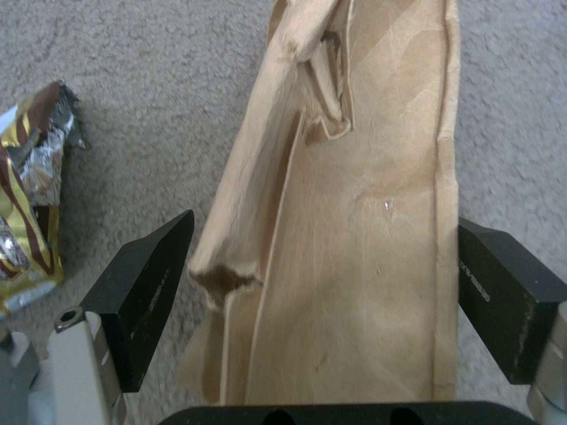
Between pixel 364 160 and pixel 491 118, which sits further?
pixel 491 118

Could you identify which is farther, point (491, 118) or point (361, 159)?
point (491, 118)

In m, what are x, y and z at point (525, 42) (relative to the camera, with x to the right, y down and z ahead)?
(0.137, -0.073, 0.161)

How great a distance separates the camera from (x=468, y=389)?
0.12 meters

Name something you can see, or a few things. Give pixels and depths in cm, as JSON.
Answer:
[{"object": "yellow wrapper", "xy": [26, 195], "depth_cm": 10.5}, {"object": "brown paper", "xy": [354, 195], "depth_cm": 11.4}]

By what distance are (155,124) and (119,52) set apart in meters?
0.04

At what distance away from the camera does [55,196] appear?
0.12 m

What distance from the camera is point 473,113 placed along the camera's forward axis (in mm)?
149

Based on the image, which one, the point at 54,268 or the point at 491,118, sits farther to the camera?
the point at 491,118

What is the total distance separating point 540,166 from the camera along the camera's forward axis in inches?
5.71

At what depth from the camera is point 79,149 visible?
0.13 m

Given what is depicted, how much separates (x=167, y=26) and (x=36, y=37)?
0.06 m

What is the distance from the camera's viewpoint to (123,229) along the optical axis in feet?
0.41

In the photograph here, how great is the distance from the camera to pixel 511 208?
0.456 feet

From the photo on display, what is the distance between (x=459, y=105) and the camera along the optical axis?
0.490ft

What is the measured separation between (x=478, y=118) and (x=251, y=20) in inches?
4.96

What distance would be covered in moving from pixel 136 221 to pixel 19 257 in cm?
4.1

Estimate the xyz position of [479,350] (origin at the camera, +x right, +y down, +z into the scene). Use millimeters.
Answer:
(86, 45, 124)
